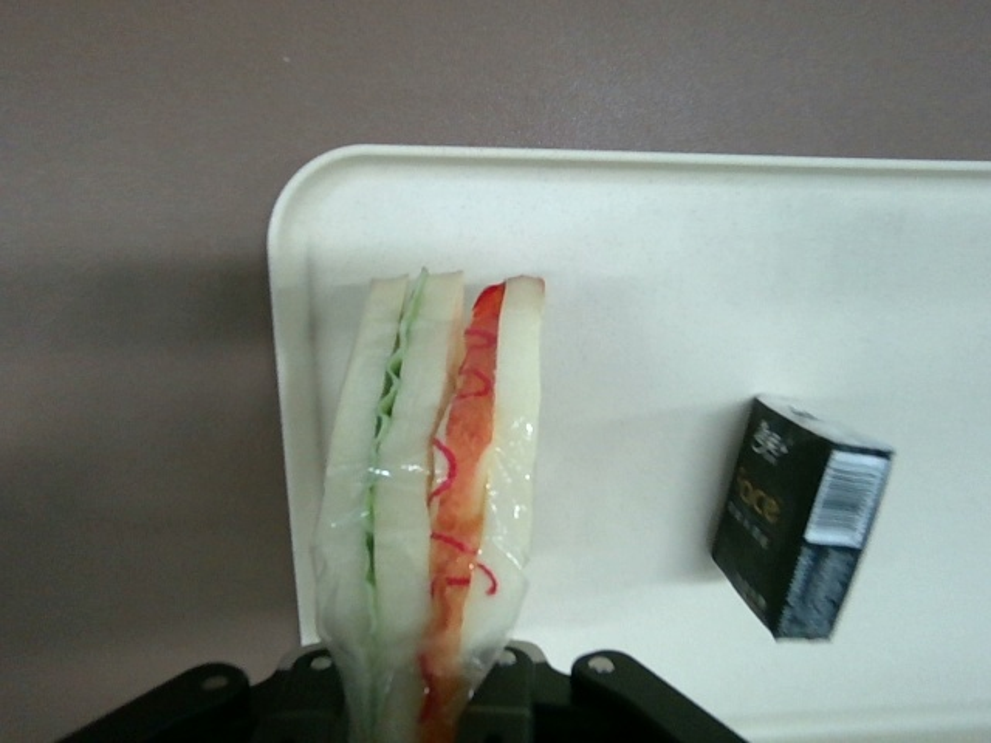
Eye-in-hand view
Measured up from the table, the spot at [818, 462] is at 4.7 cm.
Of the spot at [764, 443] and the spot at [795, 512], the spot at [764, 443] is lower.
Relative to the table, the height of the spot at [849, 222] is 0.0 cm.
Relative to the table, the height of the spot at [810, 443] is 4.1 cm.
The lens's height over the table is 22.4 cm.
